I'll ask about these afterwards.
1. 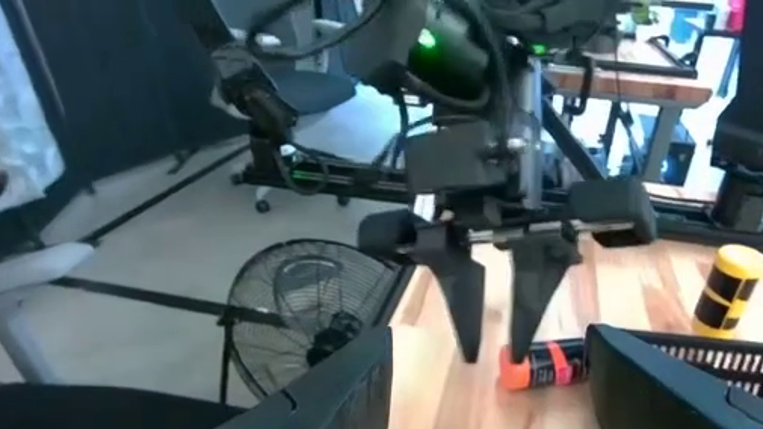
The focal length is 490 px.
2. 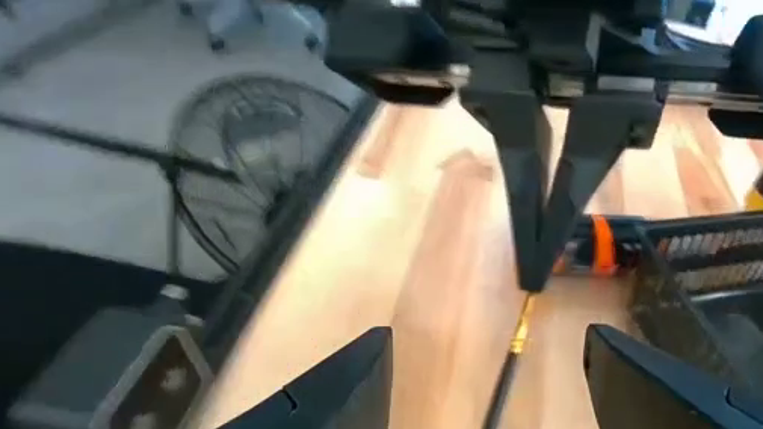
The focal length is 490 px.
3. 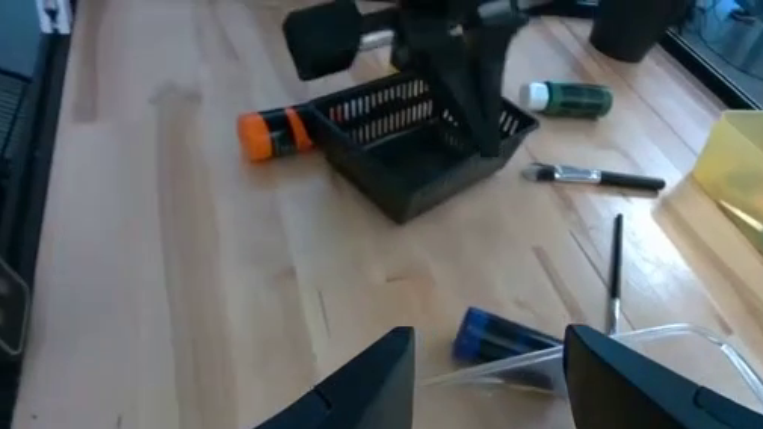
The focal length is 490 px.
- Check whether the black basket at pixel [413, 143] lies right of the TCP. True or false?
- false
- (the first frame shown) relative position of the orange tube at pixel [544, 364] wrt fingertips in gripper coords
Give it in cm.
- right: 5.5 centimeters, then down: 13.6 centimeters, then forward: 21.8 centimeters
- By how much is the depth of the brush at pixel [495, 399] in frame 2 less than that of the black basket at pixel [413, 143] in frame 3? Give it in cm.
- 21.1 centimeters
